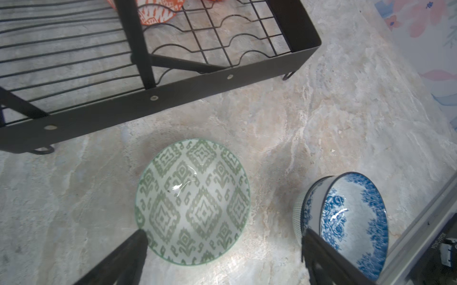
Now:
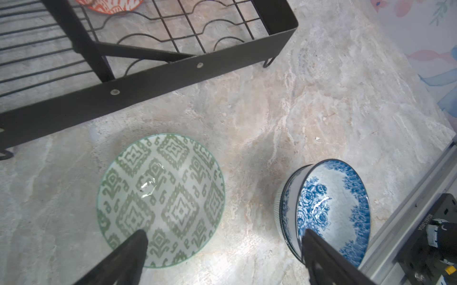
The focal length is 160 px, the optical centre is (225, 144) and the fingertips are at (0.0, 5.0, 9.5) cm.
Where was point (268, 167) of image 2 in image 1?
[285, 176]
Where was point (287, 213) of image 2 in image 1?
[309, 221]
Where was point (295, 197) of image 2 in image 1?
[318, 207]
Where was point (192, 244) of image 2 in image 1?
[218, 246]
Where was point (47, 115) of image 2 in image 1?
[93, 116]
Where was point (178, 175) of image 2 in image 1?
[202, 179]
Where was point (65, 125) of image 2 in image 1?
[105, 126]
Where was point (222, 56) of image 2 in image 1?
[249, 69]
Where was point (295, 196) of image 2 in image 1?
[318, 206]
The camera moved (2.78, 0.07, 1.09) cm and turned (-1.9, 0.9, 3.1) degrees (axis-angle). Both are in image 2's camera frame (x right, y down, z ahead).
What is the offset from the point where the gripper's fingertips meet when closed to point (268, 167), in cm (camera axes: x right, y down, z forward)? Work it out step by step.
Same point in image 1: (285, 176)
Lens distortion: small
Corrected for the turn = (285, 176) rotated by (1.9, -0.9, -3.1) degrees = (283, 167)
Disparity in x = 283 - 268 = 15 px
Pixels from centre = 283 - 225 = 58 px
Depth = (focal length * move right - pixels from centre * move ahead) / disparity = (160 * 2.78 - 58 * 1.09) / 15 = (444.8 - 63.22) / 15 = 381.58 / 15 = 25.4 cm
Right of the camera ~ 6.9 cm
Down from the camera ~ 3.4 cm
From the fingertips = (right, down, depth) - fingertips = (6.9, 3.4, 25.4) - (0.0, 5.0, 9.5) = (6.9, -1.6, 15.9) cm
Between the fingers? no
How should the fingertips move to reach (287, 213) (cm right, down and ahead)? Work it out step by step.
Same point in image 1: (309, 221)
Lens distortion: small
Corrected for the turn = (309, 221) rotated by (1.9, -0.9, -3.1) degrees = (308, 210)
Disparity in x = 308 - 287 = 21 px
Pixels from centre = 308 - 225 = 83 px
Depth = (focal length * move right - pixels from centre * move ahead) / disparity = (160 * 2.78 - 83 * 1.09) / 21 = (444.8 - 90.47) / 21 = 354.33 / 21 = 16.9 cm
Right of the camera ~ 6.6 cm
Down from the camera ~ 6.7 cm
From the fingertips = (right, down, depth) - fingertips = (6.6, 6.7, 16.9) - (0.0, 5.0, 9.5) = (6.6, 1.7, 7.4) cm
Between the fingers? no
